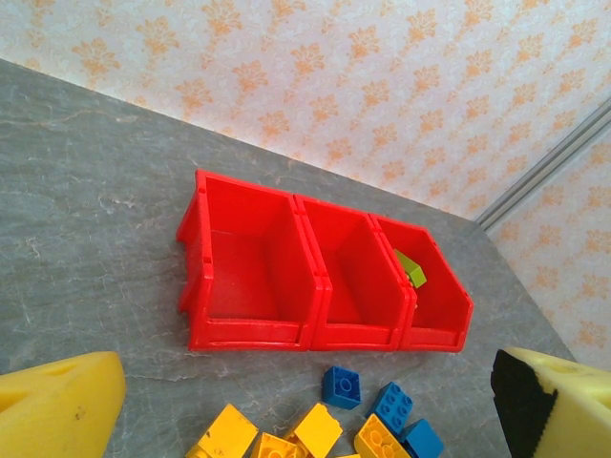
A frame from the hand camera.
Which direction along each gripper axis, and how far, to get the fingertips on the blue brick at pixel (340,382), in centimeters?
3.5 centimeters right / 22.7 centimeters down / 20.1 centimeters forward
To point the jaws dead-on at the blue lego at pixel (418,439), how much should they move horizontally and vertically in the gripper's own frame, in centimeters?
11.1 centimeters right / 26.8 centimeters down
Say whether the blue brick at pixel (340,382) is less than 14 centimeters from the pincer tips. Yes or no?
No
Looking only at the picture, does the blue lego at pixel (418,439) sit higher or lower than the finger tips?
Lower
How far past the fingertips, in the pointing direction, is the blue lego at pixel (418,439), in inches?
Roughly 6.7 inches
